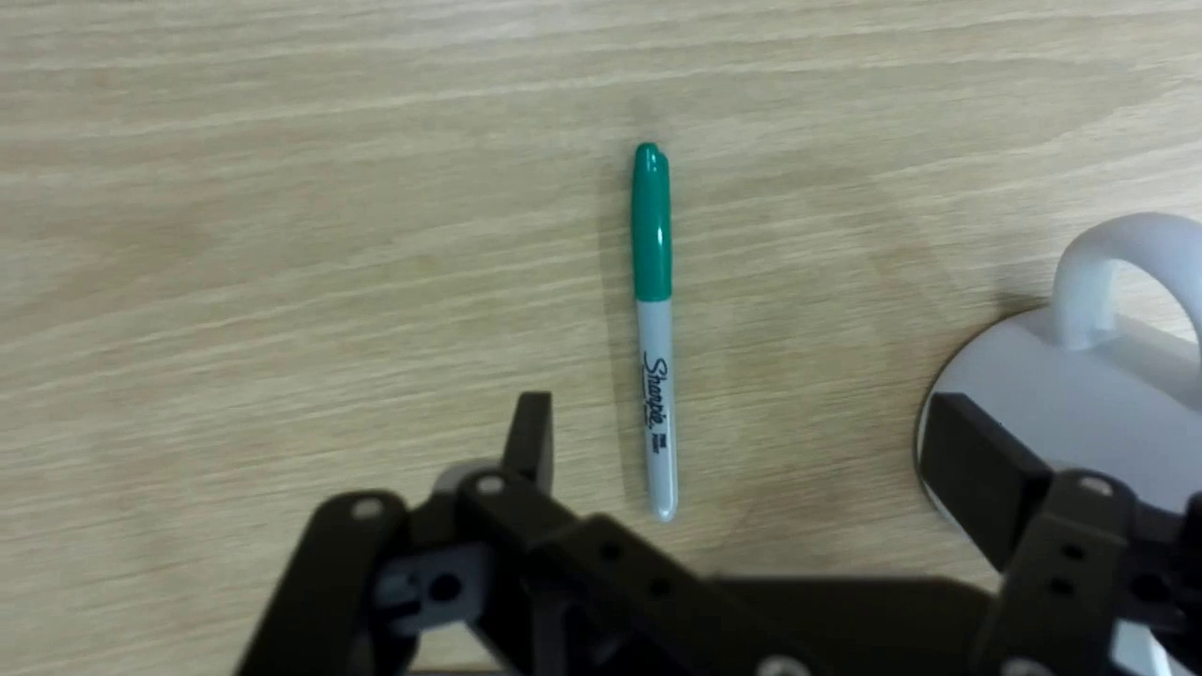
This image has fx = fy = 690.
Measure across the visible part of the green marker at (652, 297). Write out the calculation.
True size ≈ 13.6 cm
Edges: (648, 143), (659, 518)
Size in the image = √((659 - 648)² + (518 - 143)²) = 375 px
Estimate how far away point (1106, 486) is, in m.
0.114
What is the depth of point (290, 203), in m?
0.223
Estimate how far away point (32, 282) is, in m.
0.222
